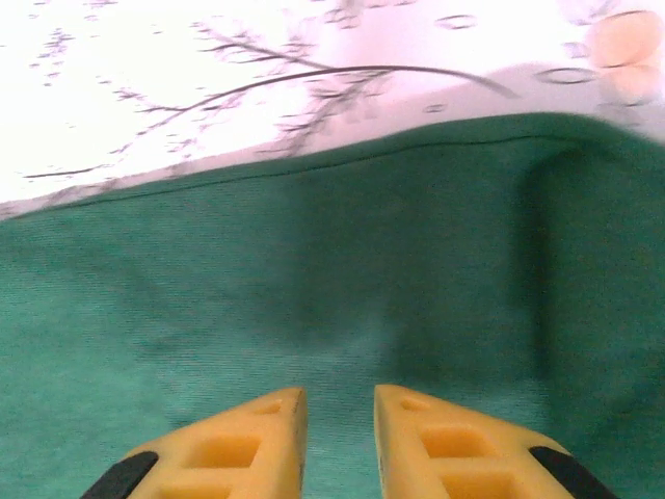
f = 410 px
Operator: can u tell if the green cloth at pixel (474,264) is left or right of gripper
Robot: right
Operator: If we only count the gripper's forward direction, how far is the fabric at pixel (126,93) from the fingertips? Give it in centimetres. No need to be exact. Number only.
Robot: 5
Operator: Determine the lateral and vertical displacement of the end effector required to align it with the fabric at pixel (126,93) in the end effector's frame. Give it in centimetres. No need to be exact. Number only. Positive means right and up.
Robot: (-6, 6)
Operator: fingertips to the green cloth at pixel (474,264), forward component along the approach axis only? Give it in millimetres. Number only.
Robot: 18
